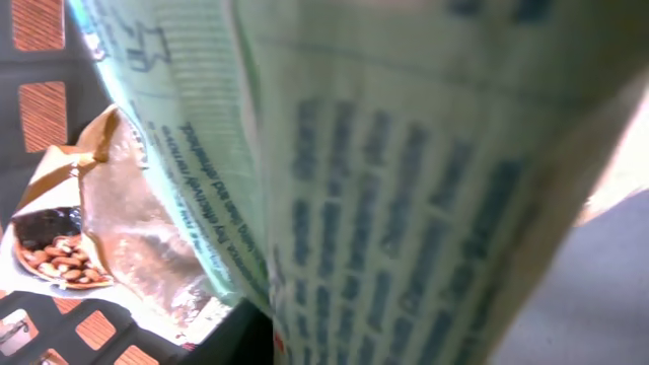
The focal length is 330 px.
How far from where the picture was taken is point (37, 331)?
5.91 inches

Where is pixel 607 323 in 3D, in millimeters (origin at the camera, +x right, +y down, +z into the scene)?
(96, 48, 111)

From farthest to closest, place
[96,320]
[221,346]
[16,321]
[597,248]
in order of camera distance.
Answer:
[96,320] → [16,321] → [597,248] → [221,346]

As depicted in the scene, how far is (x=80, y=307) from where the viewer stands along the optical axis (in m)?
0.16

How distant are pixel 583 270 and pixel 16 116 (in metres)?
0.19

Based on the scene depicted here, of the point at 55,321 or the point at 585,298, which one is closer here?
the point at 585,298

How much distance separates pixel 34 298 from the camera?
0.14 meters

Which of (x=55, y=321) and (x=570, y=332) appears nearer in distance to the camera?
(x=570, y=332)

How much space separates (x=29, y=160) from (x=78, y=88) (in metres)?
0.03

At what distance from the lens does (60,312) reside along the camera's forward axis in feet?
0.52

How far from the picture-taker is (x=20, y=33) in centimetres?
9.2

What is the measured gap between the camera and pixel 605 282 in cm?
10.5

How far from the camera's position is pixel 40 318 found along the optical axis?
0.15 meters

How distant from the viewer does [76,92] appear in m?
0.11

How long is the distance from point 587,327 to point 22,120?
20.0 centimetres

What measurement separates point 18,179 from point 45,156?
0.038ft

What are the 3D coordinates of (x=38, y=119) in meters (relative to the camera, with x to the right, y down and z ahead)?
(-0.094, -0.021, 0.107)

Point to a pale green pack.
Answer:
(406, 204)
